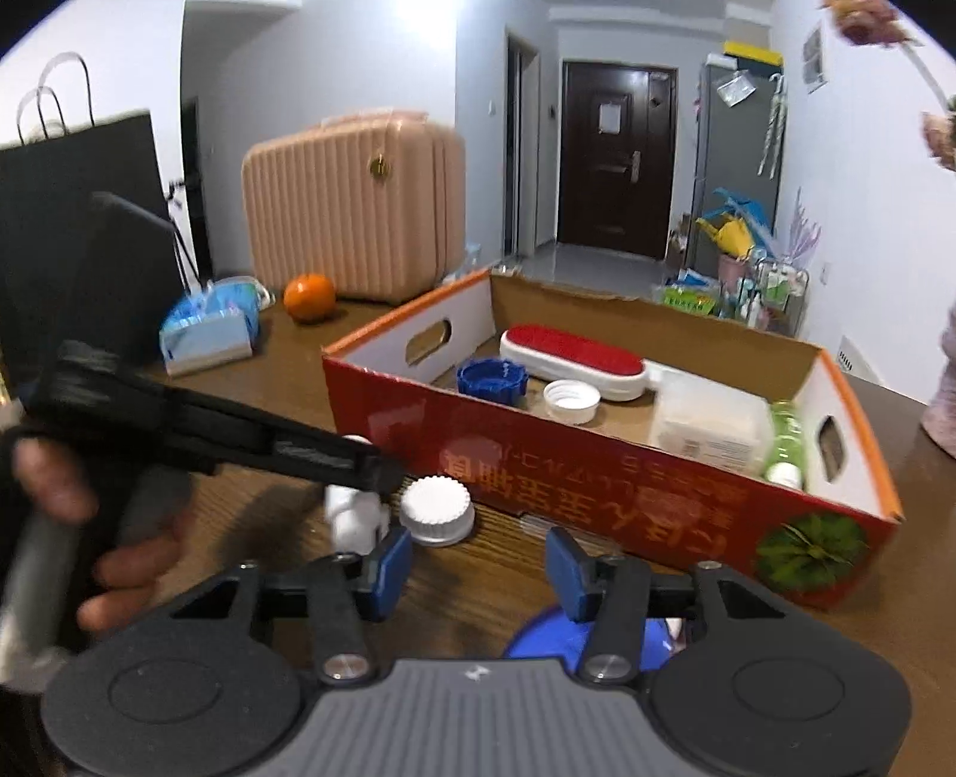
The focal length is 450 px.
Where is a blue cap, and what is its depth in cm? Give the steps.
Position in the image: (499, 381)
Edge pixels: (458, 370), (526, 387)
Size in the image = sqrt((526 - 458)**2 + (387 - 370)**2) = 70 px
Physical size ~ 5.6 cm
Depth = focal length * physical size / size in the image = 450 * 5.6 / 70 = 36.0 cm
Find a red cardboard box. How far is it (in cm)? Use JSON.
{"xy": [675, 511], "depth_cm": 18.9}
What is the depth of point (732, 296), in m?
2.036
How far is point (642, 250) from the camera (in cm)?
420.2
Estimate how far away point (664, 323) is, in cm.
35.8
